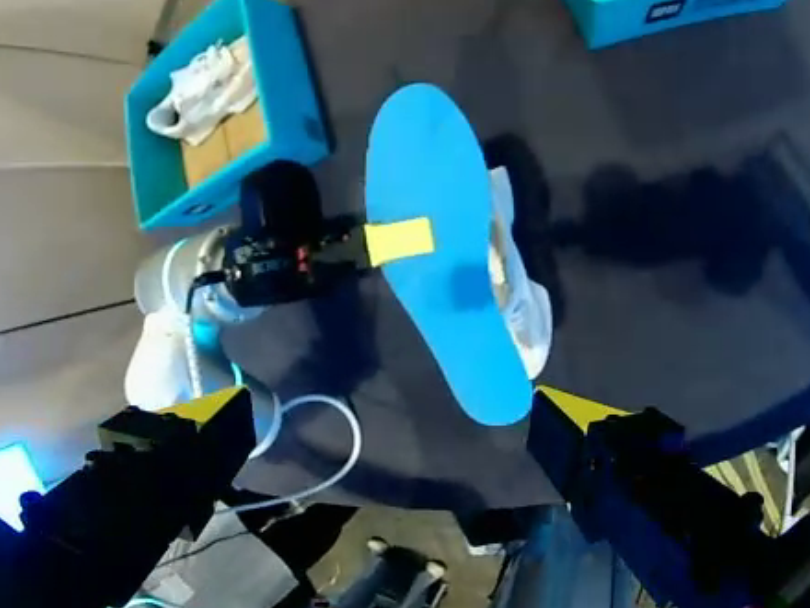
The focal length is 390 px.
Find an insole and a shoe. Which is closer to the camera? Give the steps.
Insole: pixel (444, 251), depth: about 24.4 cm
Shoe: pixel (518, 303), depth: about 40.7 cm
Depths: 24.4 < 40.7
Closer: insole
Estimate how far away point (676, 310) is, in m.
0.408
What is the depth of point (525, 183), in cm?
47.7
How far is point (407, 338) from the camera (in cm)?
57.1
